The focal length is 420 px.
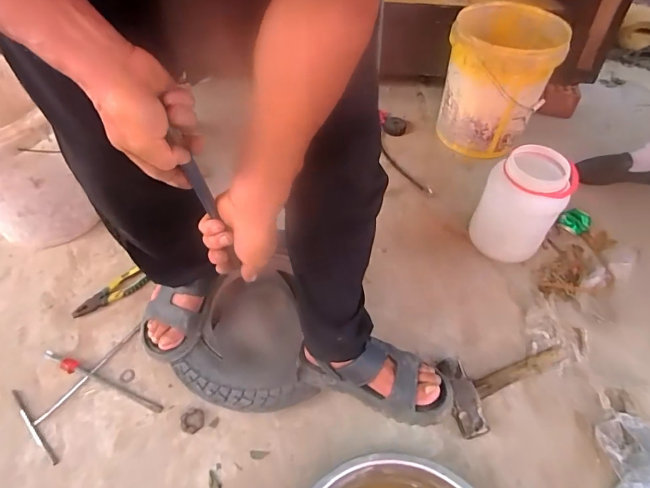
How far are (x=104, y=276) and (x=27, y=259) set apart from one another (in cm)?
19.5

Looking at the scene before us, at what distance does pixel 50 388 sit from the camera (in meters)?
0.873

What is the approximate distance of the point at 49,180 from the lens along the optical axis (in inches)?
36.91

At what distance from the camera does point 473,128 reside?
127.7 cm

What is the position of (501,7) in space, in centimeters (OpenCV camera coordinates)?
(55.2, -73.7, 125.1)

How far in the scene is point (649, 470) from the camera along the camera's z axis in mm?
808

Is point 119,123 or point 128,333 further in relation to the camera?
point 128,333

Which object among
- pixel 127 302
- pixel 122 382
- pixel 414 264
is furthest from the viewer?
pixel 414 264

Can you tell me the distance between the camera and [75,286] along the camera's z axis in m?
1.028

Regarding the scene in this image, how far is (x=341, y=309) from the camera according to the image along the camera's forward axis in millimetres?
695

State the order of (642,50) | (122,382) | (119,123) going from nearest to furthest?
1. (119,123)
2. (122,382)
3. (642,50)

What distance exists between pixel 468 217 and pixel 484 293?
22.3cm

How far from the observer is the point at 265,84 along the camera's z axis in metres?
0.392

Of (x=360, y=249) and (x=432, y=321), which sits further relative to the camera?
(x=432, y=321)

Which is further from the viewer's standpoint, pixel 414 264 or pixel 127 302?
pixel 414 264

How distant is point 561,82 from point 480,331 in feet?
3.436

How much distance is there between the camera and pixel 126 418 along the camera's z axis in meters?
0.848

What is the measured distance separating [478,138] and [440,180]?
208mm

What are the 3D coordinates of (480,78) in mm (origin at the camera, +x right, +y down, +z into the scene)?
(430, -459, 1122)

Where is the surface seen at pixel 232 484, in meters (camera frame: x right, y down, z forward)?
(-0.168, 0.437, 0.790)

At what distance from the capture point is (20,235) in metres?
1.031

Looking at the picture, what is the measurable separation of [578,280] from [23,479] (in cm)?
124.3

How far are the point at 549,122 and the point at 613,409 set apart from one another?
3.920ft
